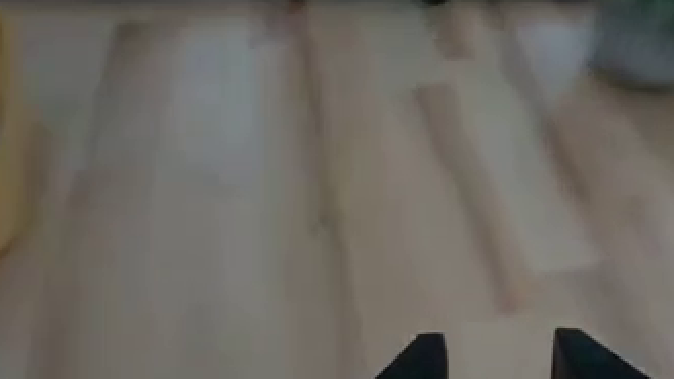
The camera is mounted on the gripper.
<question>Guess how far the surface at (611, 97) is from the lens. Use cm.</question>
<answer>about 45.7 cm</answer>
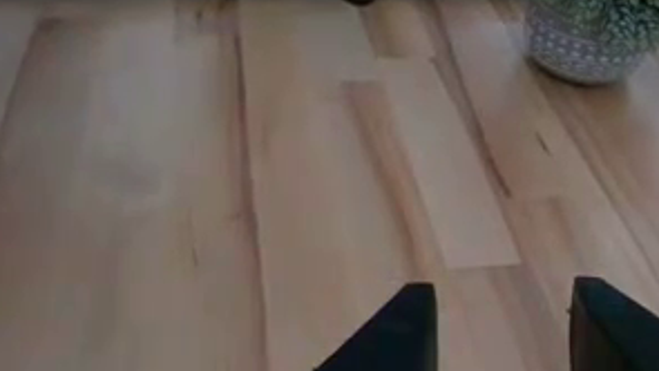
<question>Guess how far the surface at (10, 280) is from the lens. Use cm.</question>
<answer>about 35.1 cm</answer>
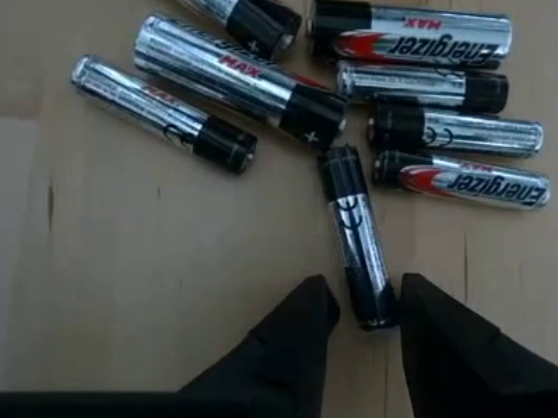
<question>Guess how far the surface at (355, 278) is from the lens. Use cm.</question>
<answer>about 9.7 cm</answer>
